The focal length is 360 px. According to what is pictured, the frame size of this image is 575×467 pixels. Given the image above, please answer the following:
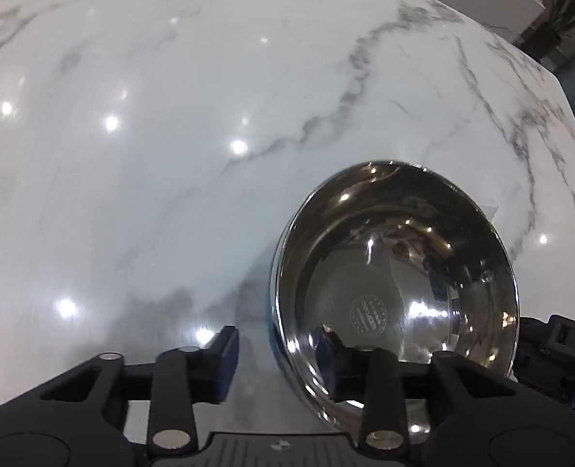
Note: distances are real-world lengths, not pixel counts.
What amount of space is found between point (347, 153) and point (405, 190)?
7.5 cm

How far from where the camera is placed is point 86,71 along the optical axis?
0.208 m

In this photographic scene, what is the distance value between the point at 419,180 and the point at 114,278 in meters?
0.164

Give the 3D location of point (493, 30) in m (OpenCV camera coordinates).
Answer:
(0.873, -0.869, 1.177)

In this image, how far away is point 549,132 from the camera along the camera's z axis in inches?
14.10

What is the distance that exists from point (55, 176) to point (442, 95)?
0.321m

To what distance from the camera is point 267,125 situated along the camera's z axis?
0.231m

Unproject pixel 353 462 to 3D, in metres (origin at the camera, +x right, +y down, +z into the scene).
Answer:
(0.012, 0.039, 0.053)

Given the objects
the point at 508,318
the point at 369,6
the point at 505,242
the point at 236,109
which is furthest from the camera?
the point at 369,6

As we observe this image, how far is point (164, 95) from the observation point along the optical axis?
0.714ft

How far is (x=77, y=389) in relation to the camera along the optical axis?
75mm

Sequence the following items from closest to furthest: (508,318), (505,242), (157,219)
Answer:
(508,318), (157,219), (505,242)

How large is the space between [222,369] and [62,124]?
7.49 inches

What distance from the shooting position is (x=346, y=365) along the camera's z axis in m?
0.096

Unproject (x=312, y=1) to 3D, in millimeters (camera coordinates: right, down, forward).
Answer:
(25, -224, 298)

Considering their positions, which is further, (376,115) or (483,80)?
(483,80)

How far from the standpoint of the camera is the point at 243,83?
0.238m

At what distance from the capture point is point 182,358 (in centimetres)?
9.2

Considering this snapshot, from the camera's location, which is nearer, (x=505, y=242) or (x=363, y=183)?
(x=363, y=183)

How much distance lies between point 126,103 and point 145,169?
0.053 metres

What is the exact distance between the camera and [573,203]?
326mm

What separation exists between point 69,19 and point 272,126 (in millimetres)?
200

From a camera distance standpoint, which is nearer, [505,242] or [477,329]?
[477,329]
